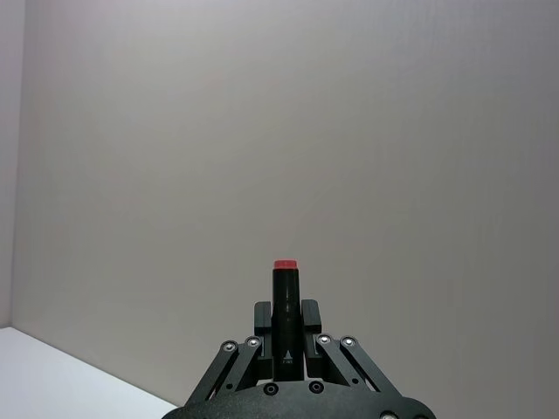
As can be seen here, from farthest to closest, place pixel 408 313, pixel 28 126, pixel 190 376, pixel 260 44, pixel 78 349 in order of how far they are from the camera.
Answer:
pixel 28 126, pixel 78 349, pixel 190 376, pixel 260 44, pixel 408 313

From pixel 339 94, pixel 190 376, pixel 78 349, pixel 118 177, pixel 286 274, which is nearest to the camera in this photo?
pixel 286 274

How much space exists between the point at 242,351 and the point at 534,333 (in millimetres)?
285

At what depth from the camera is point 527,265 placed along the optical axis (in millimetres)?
294

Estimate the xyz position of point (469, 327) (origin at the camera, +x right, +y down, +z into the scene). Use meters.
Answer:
(0.178, 0.109, 0.316)

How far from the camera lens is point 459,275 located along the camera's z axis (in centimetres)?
32.0

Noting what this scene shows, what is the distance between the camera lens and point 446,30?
327mm

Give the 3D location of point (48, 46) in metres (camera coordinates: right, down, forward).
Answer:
(-0.447, -0.320, 0.666)

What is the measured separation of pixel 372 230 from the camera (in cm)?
36.1

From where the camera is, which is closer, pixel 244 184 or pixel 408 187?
pixel 408 187

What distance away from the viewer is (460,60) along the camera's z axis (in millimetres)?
321

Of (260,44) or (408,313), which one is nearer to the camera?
(408,313)

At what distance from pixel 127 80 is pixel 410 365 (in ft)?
1.845

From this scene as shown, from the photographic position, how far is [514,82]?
299 mm

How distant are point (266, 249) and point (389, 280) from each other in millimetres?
151

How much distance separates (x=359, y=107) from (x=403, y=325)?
23.1 centimetres

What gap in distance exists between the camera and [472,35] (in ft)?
1.035

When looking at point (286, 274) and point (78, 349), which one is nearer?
point (286, 274)

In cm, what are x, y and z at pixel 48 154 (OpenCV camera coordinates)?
(-44.7, -10.8, 66.7)

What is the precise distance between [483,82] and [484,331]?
227mm

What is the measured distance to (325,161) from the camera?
38.8cm

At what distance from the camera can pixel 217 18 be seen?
46.3 cm

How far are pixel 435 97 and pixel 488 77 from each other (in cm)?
4.6
